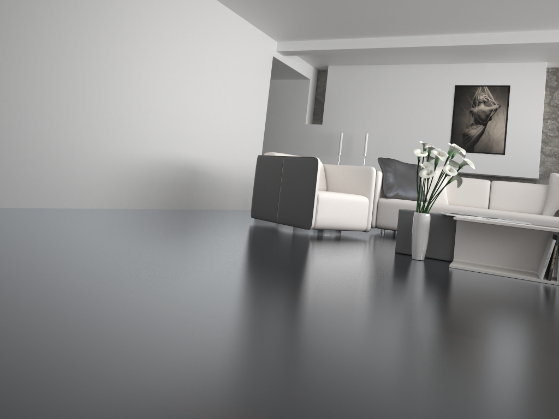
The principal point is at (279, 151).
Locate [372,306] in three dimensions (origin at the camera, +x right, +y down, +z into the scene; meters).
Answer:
(0.33, 0.55, 1.71)

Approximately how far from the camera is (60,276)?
1.64m

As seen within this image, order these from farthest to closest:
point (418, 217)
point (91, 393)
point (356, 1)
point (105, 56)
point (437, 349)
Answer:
point (356, 1), point (105, 56), point (418, 217), point (437, 349), point (91, 393)

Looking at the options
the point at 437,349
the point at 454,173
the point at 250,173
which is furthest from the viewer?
the point at 250,173

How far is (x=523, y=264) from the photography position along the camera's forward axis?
10.1 feet

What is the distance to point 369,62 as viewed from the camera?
769cm

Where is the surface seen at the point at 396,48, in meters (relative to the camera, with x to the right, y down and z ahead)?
(1.54, -1.37, 6.35)

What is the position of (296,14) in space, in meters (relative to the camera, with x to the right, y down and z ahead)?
(0.21, -1.69, 5.92)

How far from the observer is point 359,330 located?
4.56 feet

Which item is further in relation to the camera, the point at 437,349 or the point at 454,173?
the point at 454,173

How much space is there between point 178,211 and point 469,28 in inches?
157

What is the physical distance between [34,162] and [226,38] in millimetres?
2961

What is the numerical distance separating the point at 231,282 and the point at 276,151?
21.7ft

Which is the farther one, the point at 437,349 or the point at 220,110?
the point at 220,110

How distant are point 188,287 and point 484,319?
1.05 m

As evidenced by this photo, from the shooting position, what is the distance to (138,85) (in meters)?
4.69

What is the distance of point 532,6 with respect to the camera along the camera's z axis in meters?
4.95

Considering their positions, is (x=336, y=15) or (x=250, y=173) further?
(x=250, y=173)

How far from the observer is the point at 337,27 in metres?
6.20

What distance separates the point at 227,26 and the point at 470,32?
2981 millimetres

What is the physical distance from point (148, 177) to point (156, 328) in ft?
12.6

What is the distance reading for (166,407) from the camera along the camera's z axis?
0.81m

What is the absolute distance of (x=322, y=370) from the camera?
1.05 meters
